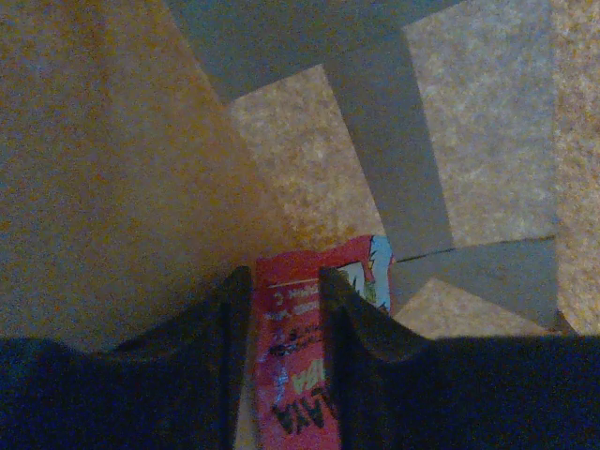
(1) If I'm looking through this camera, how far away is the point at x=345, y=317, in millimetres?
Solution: Roughly 92 millimetres from the viewpoint.
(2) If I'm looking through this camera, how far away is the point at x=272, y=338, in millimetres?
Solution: Roughly 136 millimetres from the viewpoint.
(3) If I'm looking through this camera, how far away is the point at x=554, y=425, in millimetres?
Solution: Roughly 30 millimetres from the viewpoint.
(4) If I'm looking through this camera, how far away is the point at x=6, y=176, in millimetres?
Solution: Roughly 96 millimetres from the viewpoint.
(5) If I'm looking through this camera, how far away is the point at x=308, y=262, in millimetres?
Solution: Roughly 148 millimetres from the viewpoint.
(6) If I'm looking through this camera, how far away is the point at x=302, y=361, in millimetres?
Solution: Roughly 134 millimetres from the viewpoint.
